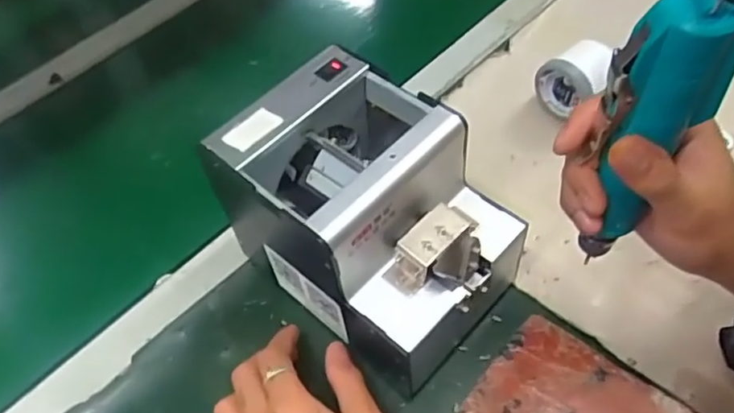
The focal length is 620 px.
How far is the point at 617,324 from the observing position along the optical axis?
45.2 cm

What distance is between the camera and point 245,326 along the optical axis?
1.550 ft

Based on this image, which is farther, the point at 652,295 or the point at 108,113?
the point at 108,113

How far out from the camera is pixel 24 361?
0.800 m

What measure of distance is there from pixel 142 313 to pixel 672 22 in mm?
419

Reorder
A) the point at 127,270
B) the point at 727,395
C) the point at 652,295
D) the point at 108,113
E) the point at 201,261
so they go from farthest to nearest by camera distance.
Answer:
the point at 127,270 → the point at 108,113 → the point at 201,261 → the point at 652,295 → the point at 727,395

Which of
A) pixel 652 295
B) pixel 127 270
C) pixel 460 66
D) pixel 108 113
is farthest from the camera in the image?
pixel 127 270

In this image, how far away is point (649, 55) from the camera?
0.272 meters

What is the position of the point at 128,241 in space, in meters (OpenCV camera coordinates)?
(-0.314, 0.046, 0.817)

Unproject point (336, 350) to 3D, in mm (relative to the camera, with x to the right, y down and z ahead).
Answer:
(-21, 99, 427)

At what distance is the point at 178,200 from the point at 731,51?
0.689 meters

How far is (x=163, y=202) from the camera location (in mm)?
812

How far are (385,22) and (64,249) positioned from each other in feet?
2.374

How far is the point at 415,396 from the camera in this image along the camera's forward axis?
43.1cm

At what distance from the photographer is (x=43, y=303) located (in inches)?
30.97

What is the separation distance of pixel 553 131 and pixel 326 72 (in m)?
0.251

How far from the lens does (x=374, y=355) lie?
1.440ft

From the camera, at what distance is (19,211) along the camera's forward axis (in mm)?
731

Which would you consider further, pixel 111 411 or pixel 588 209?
pixel 111 411

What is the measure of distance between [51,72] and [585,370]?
2.036 ft

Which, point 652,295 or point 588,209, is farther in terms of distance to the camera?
point 652,295

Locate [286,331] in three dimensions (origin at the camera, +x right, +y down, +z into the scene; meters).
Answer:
(-0.056, 0.087, 0.434)

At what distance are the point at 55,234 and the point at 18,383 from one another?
0.210 meters
